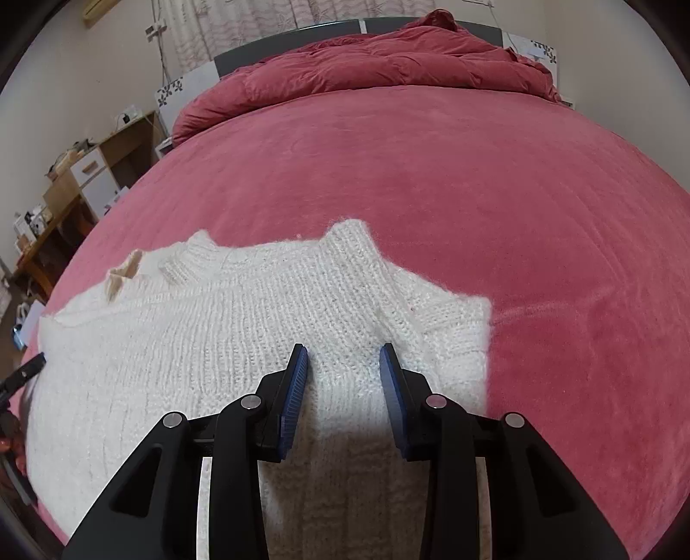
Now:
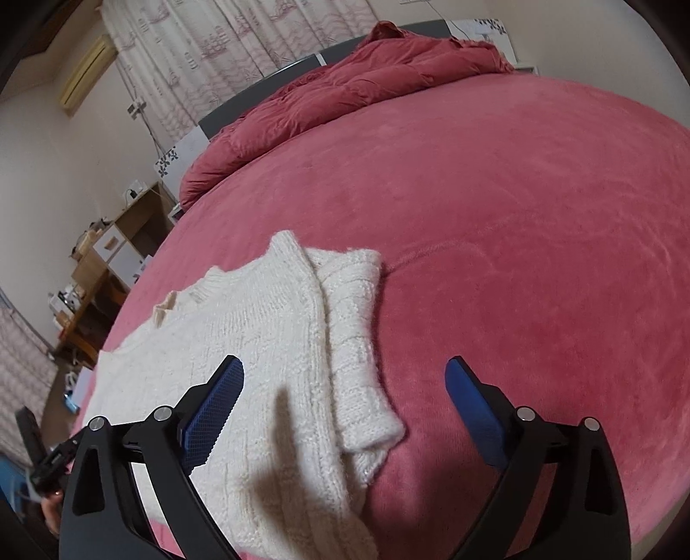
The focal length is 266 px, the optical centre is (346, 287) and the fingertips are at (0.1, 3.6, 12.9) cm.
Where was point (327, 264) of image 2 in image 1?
[426, 311]
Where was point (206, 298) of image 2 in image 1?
[184, 283]
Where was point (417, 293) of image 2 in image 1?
[527, 372]
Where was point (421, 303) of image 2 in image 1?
[533, 389]
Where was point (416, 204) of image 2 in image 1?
[511, 230]
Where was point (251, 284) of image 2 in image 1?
[273, 289]
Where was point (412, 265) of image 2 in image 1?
[517, 323]
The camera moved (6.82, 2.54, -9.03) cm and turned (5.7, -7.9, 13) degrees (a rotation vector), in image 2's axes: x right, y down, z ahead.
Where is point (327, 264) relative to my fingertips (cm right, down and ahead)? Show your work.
Same point in image 1: (426, 311)
Lens distortion: small
Corrected for the turn = (426, 311) rotated by (-5.7, 7.9, -13) degrees = (476, 316)
Disparity in x = 476 − 327 = 149 px
Pixels from centre = 476 − 346 = 130 px
Depth = (focal length × move right − pixels from centre × move ahead) ÷ disparity = (266 × 6.82 − 130 × (-9.03)) ÷ 149 = (1814.12 − (-1173.9)) ÷ 149 = 2988.02 ÷ 149 = 20.1 cm
Right of the camera = (x − centre x) × depth ÷ focal length = (327 − 346) × 20.1 ÷ 266 = -1.4 cm
Down from the camera = (y − centre y) × depth ÷ focal length = (264 − 287) × 20.1 ÷ 266 = -1.7 cm
From the fingertips = (right, down, depth) − fingertips = (-1.4, -1.7, 20.1) − (0.1, 3.6, 12.9) = (-1.5, -5.3, 7.2) cm
Between the fingers? no
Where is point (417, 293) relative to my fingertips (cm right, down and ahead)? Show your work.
Same point in image 1: (527, 372)
Lens distortion: too large to triangulate
Depth ≈ 17.9 cm
Right of the camera = (x − centre x) × depth ÷ focal length = (417 − 346) × 17.9 ÷ 266 = 4.8 cm
Down from the camera = (y − centre y) × depth ÷ focal length = (293 − 287) × 17.9 ÷ 266 = 0.4 cm
From the fingertips = (right, down, depth) − fingertips = (4.8, 0.4, 17.9) − (0.1, 3.6, 12.9) = (4.7, -3.2, 5.0) cm
Between the fingers? no
